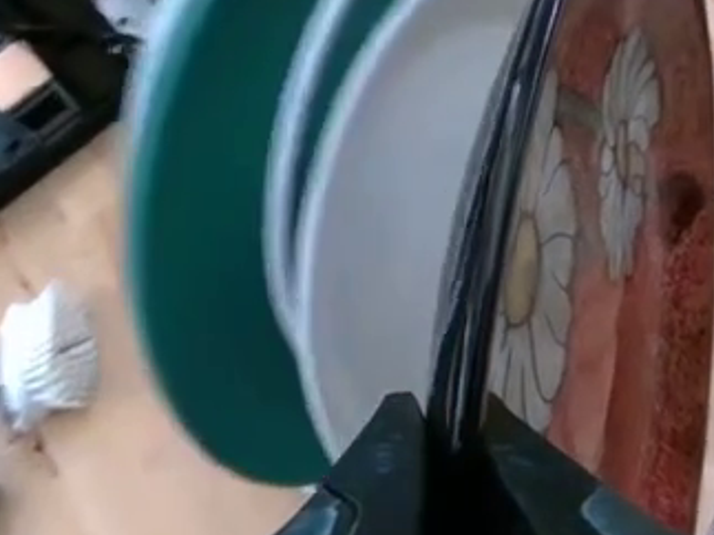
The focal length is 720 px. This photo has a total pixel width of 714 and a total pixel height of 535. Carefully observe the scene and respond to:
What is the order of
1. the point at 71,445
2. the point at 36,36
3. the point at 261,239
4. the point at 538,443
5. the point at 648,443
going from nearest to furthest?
the point at 538,443 → the point at 648,443 → the point at 261,239 → the point at 71,445 → the point at 36,36

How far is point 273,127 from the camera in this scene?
8.78 inches

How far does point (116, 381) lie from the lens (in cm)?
46.4

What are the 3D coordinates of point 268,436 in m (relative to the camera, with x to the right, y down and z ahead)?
(-0.030, 0.058, 0.242)

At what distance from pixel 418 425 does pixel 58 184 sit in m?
0.565

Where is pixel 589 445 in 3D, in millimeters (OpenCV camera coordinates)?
(51, 39, 153)

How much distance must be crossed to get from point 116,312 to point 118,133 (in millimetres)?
175

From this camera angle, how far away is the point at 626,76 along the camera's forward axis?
0.493 ft

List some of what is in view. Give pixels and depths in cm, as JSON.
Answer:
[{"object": "dark red flowered plate", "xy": [620, 242], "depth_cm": 15.6}]

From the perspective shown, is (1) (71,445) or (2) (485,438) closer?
(2) (485,438)

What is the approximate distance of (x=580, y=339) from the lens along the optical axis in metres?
0.145

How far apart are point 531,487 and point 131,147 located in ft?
0.542

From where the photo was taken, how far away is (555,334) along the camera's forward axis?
137 mm

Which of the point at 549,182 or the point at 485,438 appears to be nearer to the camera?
the point at 485,438

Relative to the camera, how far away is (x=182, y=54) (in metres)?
0.204

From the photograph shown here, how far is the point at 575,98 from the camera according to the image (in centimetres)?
13.3

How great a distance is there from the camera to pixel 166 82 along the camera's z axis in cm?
20.3

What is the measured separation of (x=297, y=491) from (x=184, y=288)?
209 millimetres
